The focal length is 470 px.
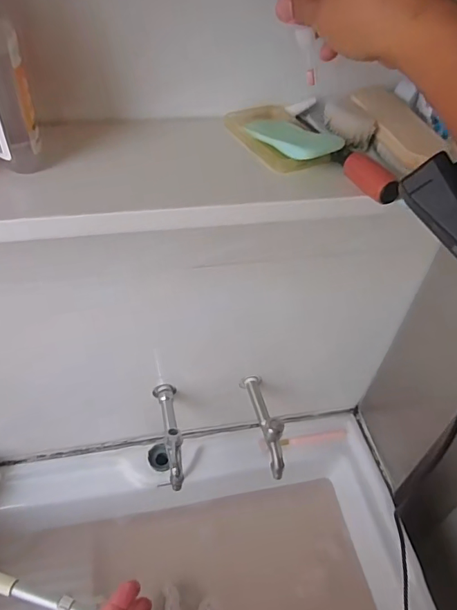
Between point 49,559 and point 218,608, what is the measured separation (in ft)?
1.102

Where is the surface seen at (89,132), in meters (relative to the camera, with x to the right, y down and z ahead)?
(-0.132, -0.159, 0.466)

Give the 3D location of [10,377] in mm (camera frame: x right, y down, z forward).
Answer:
(-412, 140, 875)

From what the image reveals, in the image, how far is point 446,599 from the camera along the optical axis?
948 millimetres

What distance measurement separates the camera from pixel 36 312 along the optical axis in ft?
2.825

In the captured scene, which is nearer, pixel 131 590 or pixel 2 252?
pixel 131 590

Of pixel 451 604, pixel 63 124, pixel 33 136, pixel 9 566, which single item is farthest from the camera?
pixel 451 604

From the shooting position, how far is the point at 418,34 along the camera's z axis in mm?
309

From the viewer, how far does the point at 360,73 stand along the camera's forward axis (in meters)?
0.472

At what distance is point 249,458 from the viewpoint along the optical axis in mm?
937

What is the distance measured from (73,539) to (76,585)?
86 mm

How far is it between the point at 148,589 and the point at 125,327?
1.652 feet

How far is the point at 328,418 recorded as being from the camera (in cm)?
98.2

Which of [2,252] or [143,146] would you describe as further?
[2,252]

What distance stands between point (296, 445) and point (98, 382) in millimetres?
432

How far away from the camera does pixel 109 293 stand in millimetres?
849

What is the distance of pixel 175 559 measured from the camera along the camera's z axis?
33.90 inches

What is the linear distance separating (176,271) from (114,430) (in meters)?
0.327

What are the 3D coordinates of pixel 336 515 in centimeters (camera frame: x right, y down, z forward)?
(22.0, 43.4, 92.8)

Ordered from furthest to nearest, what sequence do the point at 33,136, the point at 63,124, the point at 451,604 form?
1. the point at 451,604
2. the point at 63,124
3. the point at 33,136

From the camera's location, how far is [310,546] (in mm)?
901

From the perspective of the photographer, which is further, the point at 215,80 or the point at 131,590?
the point at 215,80

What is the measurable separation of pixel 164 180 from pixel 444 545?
0.954m
